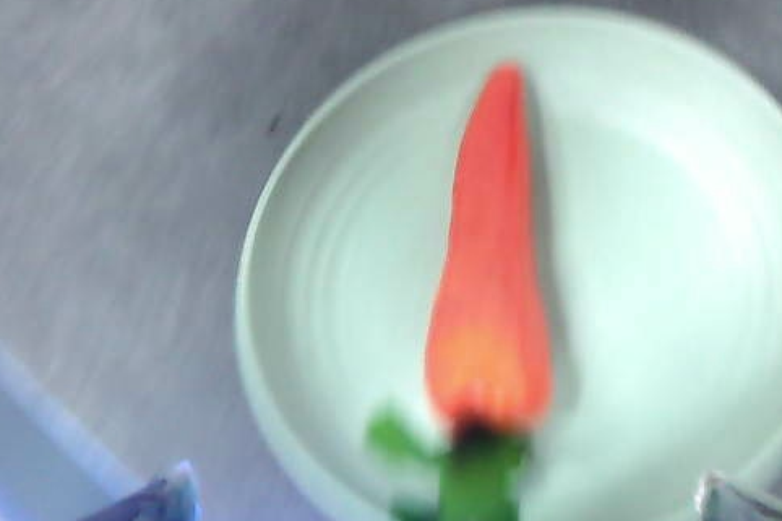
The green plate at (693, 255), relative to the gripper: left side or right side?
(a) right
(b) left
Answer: a
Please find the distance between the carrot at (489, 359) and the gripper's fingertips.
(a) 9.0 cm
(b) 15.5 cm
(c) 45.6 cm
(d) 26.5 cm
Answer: a
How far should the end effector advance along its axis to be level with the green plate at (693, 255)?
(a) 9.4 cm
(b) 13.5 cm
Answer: b
